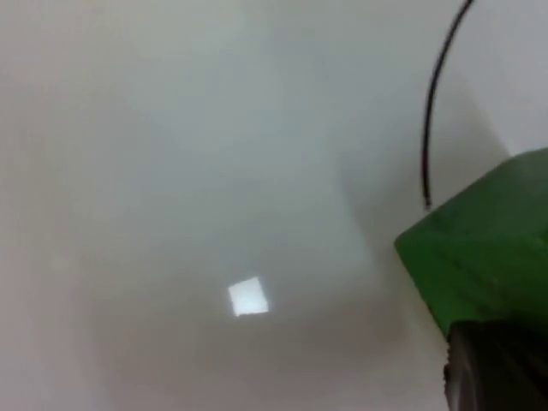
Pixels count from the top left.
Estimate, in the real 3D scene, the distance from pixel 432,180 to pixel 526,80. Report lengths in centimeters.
About 4.9 centimeters.
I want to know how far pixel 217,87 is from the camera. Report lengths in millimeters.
About 133 millimeters.
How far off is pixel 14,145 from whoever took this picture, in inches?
About 4.6 inches.
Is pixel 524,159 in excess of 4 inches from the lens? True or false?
True.
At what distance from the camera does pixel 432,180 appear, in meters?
About 0.153 meters.
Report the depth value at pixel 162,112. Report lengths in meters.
About 0.128 meters.
